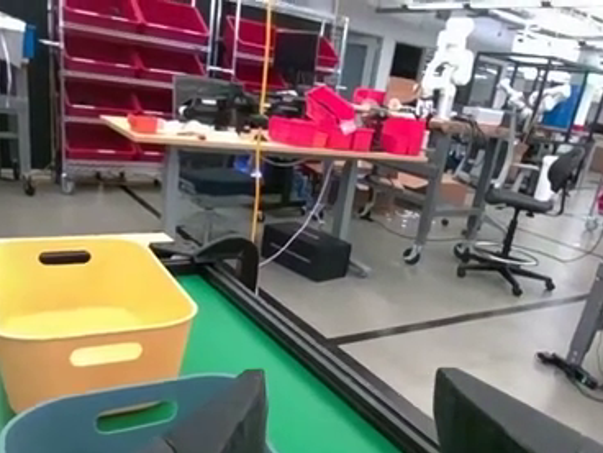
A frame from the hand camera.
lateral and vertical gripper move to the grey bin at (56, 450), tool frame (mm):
left 133 / down 110
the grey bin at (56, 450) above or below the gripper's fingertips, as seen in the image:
below
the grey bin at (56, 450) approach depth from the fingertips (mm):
127
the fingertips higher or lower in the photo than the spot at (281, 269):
lower
